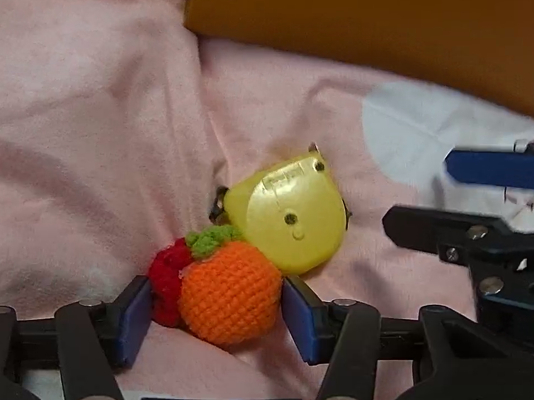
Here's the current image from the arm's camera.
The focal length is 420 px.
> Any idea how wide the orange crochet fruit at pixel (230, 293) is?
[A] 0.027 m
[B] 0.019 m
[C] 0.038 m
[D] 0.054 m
[C] 0.038 m
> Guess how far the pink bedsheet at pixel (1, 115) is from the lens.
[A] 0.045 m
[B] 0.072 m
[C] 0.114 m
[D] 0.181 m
[C] 0.114 m
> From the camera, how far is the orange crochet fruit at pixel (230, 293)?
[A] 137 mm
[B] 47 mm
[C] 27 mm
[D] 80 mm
[A] 137 mm
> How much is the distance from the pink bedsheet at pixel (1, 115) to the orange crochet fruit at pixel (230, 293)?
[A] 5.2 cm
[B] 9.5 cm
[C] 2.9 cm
[B] 9.5 cm
